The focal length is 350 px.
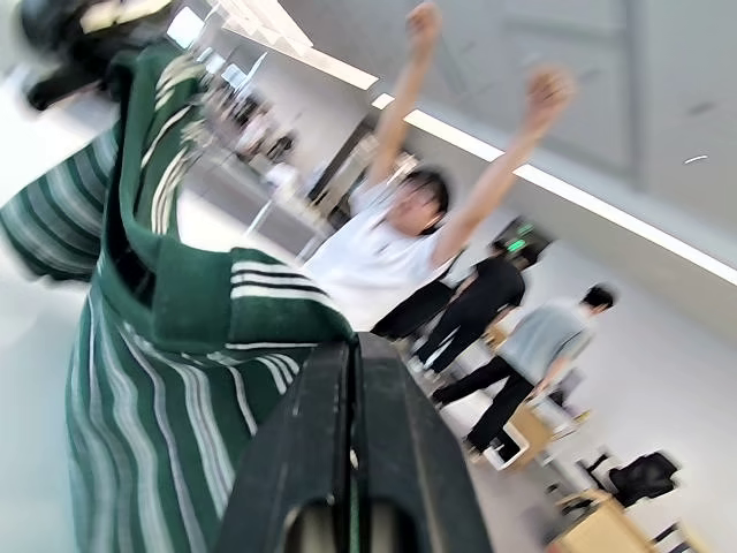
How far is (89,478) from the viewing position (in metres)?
0.178

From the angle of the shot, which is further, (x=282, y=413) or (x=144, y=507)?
(x=144, y=507)

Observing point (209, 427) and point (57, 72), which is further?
point (57, 72)

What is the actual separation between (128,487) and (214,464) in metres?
0.052

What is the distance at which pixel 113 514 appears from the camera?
16.7 centimetres

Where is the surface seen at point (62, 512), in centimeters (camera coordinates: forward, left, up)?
(17.8, 15.7, -10.9)

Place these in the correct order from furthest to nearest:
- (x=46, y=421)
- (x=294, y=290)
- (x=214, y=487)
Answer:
(x=46, y=421) > (x=214, y=487) > (x=294, y=290)

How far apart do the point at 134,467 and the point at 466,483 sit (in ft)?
0.571

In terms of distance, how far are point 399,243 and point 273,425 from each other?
100.6 cm

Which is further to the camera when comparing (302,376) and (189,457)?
(189,457)

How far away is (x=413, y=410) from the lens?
6.5 cm

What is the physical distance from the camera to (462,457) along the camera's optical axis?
0.205ft

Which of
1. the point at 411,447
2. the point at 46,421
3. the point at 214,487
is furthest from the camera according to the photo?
the point at 46,421

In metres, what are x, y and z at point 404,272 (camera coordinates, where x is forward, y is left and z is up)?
(1.034, -0.119, 0.087)

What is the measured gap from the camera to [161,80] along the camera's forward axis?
18.7 centimetres

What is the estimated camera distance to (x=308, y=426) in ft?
0.204

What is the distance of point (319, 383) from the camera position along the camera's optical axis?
2.71 inches

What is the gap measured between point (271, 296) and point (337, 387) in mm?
34

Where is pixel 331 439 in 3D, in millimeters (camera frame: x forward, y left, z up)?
(61, 6, -24)

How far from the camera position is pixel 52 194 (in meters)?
0.224

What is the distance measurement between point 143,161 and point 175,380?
0.109 m

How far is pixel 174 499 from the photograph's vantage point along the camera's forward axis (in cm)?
15.7

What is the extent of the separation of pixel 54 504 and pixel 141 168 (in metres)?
0.181
